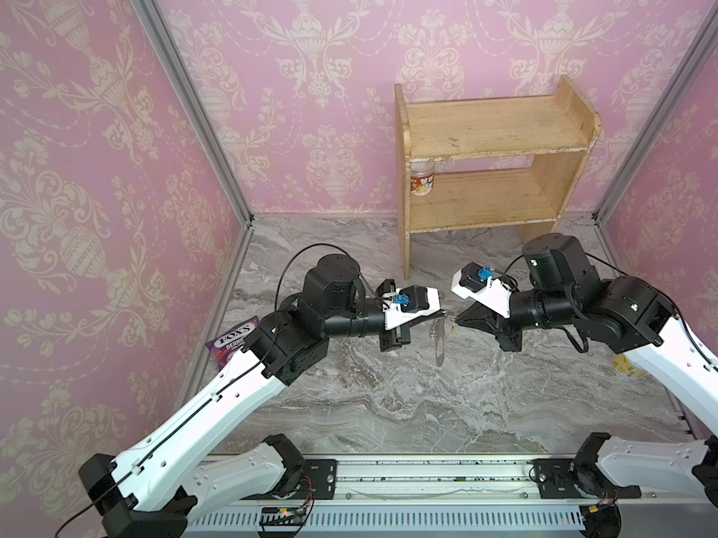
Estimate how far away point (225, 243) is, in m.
1.159
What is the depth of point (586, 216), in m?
1.268
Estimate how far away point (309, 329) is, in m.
0.501
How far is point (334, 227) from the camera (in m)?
1.206
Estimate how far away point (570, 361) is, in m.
0.911
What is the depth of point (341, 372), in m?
0.895
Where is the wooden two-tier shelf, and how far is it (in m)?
(530, 202), 0.971 m
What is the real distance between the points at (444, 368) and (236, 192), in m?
0.836
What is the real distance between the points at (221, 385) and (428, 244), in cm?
81.0
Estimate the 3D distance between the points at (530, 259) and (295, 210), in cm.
96.4
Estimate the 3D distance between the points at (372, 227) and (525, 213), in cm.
49.1
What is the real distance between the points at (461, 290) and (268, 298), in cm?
69.5
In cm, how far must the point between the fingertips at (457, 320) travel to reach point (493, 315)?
8.3
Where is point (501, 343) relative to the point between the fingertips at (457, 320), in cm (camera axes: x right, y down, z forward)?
5.6, 2.3, -6.3
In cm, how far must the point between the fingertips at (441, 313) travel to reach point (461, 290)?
9.5
